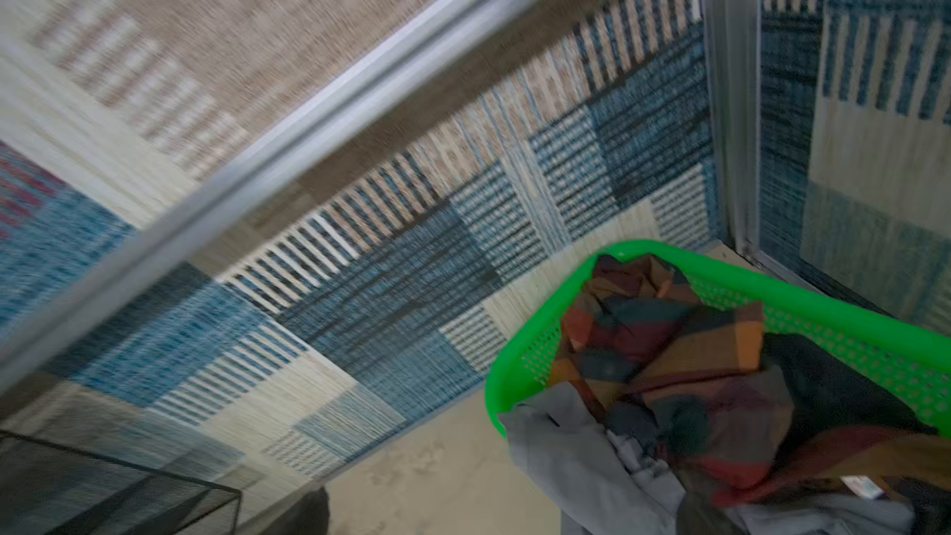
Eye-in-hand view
Could you work out how the green basket at column 512, row 358 must move to reach the crumpled plaid shirt at column 677, row 375, in terms of the camera's left/right, up/down and forward/back?
Right by 13.8 cm, then down by 0.1 cm, then back by 10.7 cm

Which side should the gripper move toward to decrease its distance from the grey shirt at column 593, row 484?
Right

i need to know: does the green basket at column 512, row 358 go farther from the camera or closer to the camera when it's moved to the grey shirt at column 593, row 484?
Closer

In this photo, which way must the grey shirt at column 593, row 484 travel vertically to reach the crumpled plaid shirt at column 677, row 375: up or down?
Up

